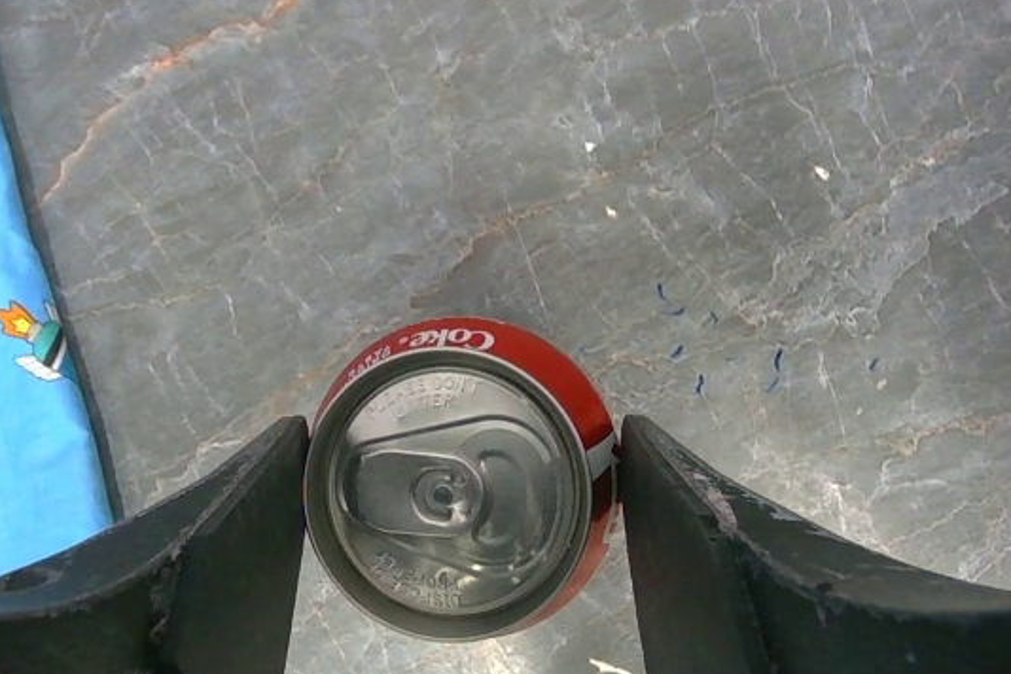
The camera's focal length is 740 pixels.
- Please work out how wide the red Coca-Cola can at 462,491 is. A rough figure will do. Answer in a sentence.
- To fit around the red Coca-Cola can at 462,491, the fingers should spread 6cm.
- The red Coca-Cola can at 462,491 is how far from the camera? A rough figure will do. Answer in a sentence.
- In this image, the depth of the red Coca-Cola can at 462,491 is roughly 13cm.
